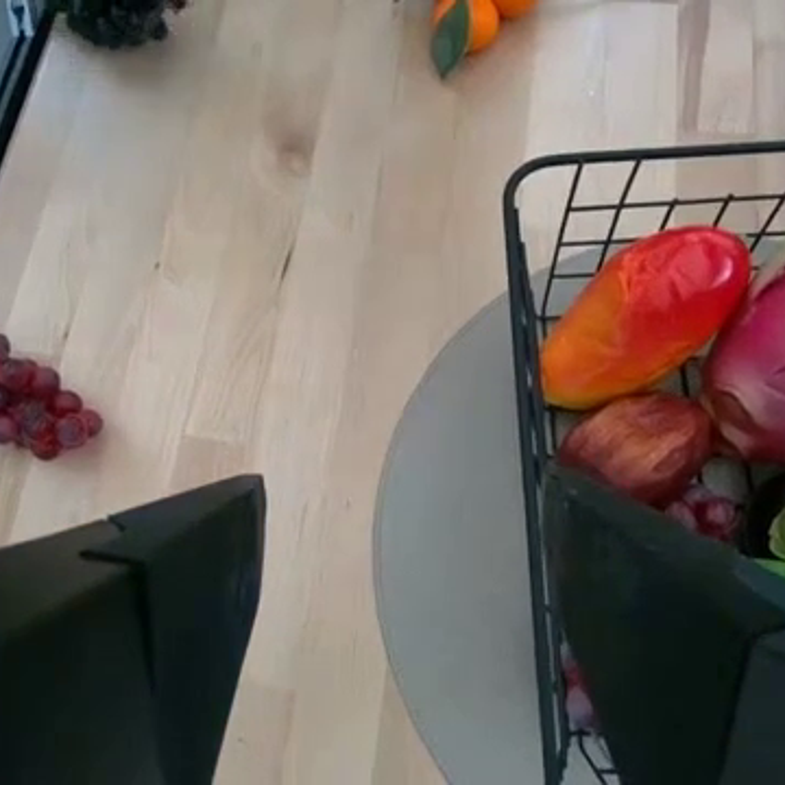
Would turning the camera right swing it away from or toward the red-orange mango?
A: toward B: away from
A

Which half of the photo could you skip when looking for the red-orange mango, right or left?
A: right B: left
B

